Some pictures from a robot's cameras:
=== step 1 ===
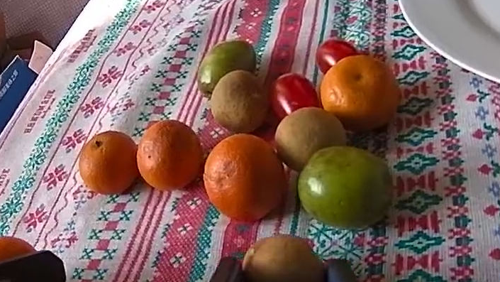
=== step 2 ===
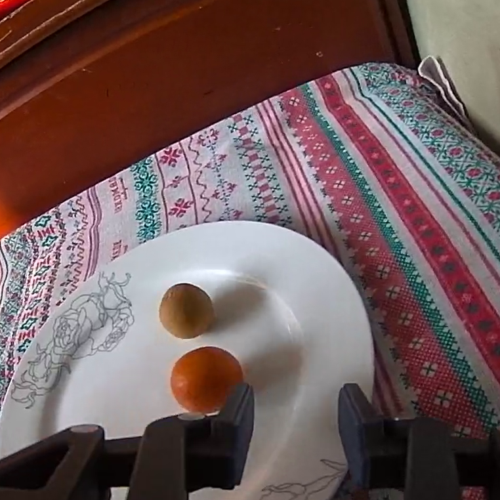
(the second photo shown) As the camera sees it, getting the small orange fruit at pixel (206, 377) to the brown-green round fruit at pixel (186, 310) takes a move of 1.6 centimetres left, 2.3 centimetres up and 3.7 centimetres forward.
